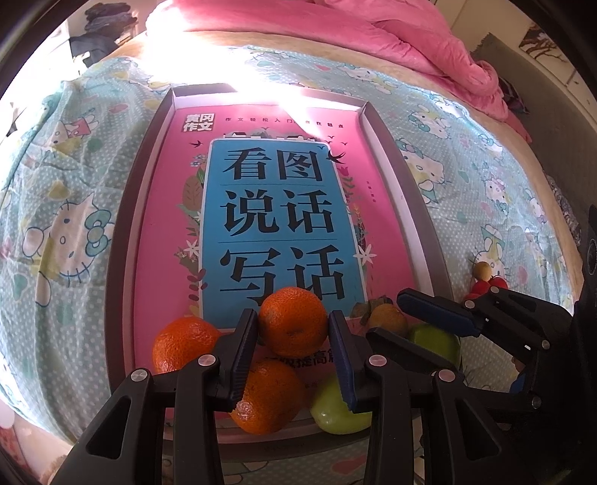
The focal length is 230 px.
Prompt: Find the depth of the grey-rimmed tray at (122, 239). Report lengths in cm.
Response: 11.6 cm.

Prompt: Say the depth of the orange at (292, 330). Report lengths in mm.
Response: The orange at (292, 330) sits about 106 mm away.

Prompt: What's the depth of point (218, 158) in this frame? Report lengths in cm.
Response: Roughly 18.0 cm.

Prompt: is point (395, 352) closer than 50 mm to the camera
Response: no

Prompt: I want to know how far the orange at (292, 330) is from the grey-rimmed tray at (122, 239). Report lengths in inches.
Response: Straight line: 4.6 in.

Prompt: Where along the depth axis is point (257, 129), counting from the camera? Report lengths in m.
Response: Roughly 0.205 m.

